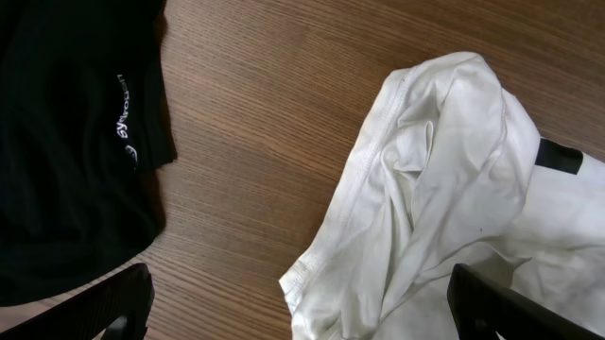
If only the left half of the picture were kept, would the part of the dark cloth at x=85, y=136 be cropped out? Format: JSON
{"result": "no"}
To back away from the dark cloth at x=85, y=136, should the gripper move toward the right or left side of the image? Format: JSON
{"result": "right"}
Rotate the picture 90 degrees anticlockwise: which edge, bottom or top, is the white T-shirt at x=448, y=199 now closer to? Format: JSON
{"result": "top"}
